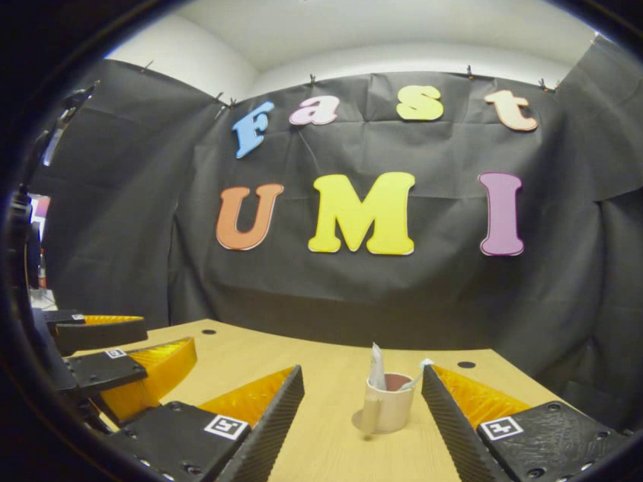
Seen from the camera, the point at (356, 246) lies at a depth of 0.77 metres.
The point at (232, 131) has a depth from the camera of 1.14 metres.
In this image, the depth of the point at (212, 156) is roughly 1.13 metres.
The camera is separated from the point at (213, 391) by 0.39 metres.
